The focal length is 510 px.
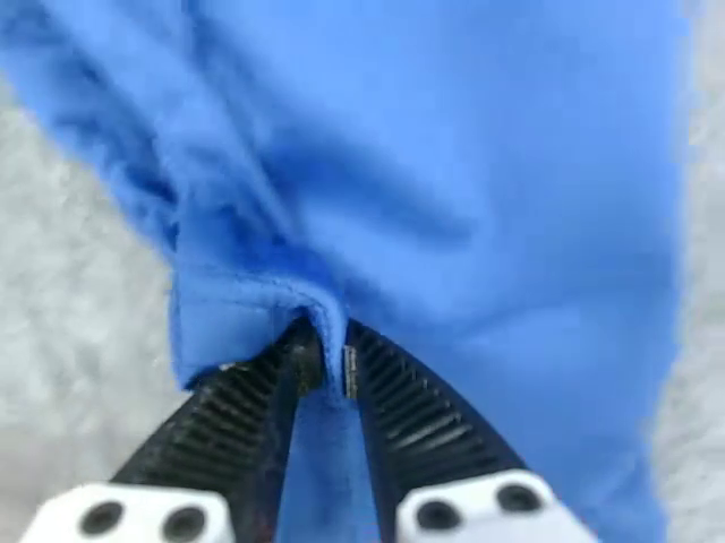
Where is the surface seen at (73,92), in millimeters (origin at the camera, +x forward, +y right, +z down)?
(123, -67, -41)

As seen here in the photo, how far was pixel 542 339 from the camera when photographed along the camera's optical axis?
132 millimetres

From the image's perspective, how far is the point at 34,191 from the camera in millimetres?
144

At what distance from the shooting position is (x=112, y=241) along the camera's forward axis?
0.149 m

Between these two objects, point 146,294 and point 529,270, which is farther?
point 146,294

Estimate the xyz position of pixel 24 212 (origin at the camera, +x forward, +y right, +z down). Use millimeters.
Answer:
(148, -95, -15)

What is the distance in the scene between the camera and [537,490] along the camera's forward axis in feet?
0.253

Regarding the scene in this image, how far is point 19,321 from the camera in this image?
16.8 centimetres

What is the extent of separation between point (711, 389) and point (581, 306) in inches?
2.23

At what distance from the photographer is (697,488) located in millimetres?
169

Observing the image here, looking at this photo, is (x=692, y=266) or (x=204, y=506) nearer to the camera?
(x=204, y=506)

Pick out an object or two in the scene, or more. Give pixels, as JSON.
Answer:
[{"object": "blue shirt", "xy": [453, 170]}]

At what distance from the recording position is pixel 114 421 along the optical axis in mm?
185

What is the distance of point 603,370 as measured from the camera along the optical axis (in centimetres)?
13.4

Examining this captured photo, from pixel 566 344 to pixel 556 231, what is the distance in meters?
0.030

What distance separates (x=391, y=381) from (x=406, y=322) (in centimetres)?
3.0

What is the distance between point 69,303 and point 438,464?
0.130 meters

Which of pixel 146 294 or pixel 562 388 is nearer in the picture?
pixel 562 388
